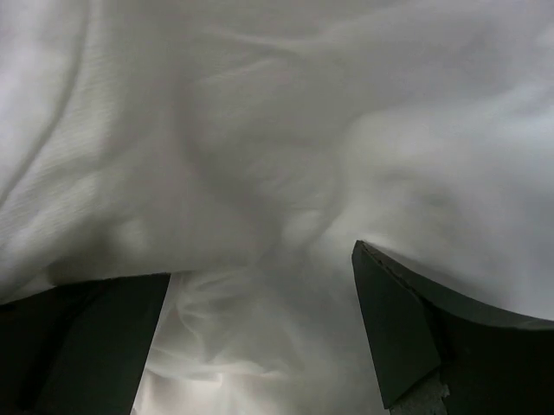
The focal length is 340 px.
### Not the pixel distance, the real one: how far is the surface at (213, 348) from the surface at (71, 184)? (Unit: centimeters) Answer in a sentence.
The direct distance between the surface at (213, 348) and the surface at (71, 184) works out to 10.4cm.

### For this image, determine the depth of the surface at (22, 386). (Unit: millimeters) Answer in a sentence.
In camera coordinates, the surface at (22, 386) has a depth of 65mm.

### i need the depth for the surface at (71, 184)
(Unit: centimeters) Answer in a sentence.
From where the picture was taken, the surface at (71, 184) is about 7.9cm away.

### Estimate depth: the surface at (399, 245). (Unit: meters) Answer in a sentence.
Seen from the camera, the surface at (399, 245) lies at a depth of 0.132m.

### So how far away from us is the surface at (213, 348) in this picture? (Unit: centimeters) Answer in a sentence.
Measured from the camera, the surface at (213, 348) is 15.4cm away.

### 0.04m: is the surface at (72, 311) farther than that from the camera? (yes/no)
Yes.

